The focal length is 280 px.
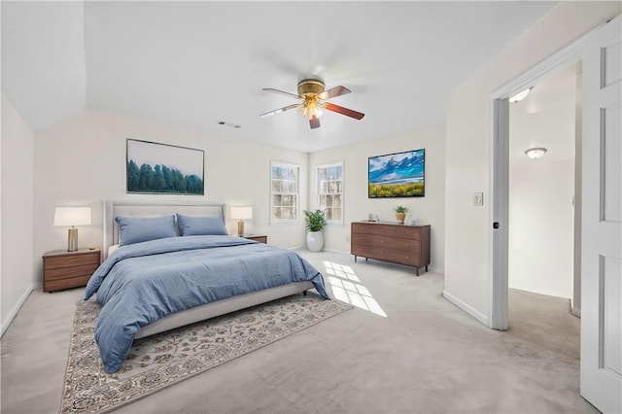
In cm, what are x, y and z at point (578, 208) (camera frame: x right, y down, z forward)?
(271, 1, 285)

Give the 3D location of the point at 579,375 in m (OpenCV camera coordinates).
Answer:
(1.71, 1.07, 1.79)

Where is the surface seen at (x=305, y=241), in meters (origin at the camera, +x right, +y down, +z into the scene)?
(-0.13, 0.85, 6.91)

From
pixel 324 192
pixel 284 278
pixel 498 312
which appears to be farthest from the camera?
pixel 324 192

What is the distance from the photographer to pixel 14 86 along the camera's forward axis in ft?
7.63

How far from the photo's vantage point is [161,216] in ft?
14.5

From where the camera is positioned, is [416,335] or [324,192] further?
[324,192]

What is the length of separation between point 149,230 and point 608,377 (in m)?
4.47

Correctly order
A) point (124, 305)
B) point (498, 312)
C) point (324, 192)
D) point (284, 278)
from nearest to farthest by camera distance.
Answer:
point (124, 305), point (498, 312), point (284, 278), point (324, 192)

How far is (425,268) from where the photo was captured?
15.5ft

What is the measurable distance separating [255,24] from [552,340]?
3.42 meters

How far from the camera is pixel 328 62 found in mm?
2629

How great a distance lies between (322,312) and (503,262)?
1740 millimetres

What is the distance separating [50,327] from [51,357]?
62cm

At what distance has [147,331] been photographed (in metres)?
2.13

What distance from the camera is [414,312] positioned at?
2.89 meters

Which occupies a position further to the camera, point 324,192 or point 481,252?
point 324,192

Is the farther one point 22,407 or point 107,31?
point 107,31

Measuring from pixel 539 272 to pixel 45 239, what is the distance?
25.2ft

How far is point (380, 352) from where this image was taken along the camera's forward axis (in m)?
2.09

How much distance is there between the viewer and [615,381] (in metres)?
1.42

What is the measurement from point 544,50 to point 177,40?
2.80 meters

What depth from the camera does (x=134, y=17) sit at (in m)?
2.02
